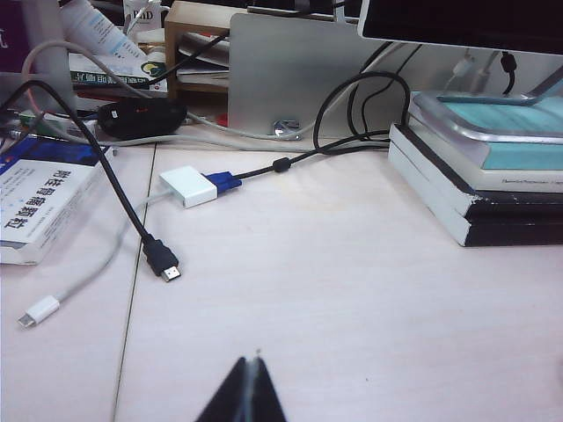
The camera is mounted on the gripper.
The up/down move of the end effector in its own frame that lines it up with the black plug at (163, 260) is 11.9 centimeters down.
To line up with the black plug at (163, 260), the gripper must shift left.
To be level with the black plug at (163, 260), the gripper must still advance 20.8 centimeters.
